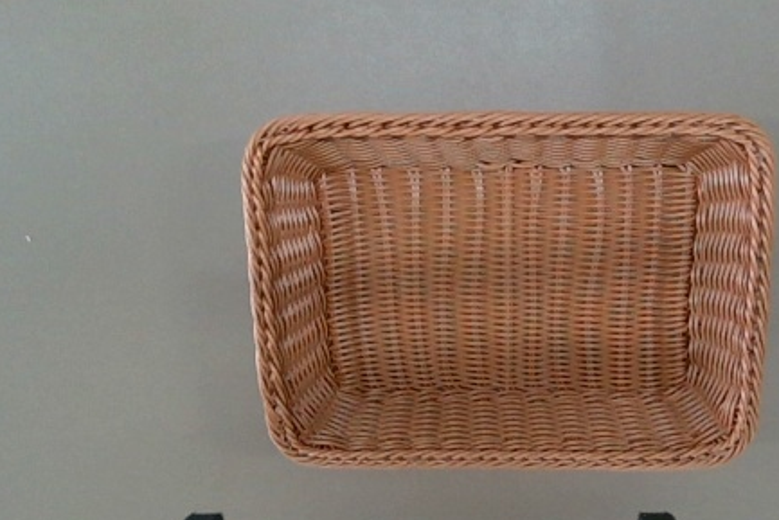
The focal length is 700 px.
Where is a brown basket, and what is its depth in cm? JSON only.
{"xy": [506, 125], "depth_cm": 43.9}
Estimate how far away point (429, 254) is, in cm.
51.4
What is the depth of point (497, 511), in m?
0.560
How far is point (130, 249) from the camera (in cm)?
52.2
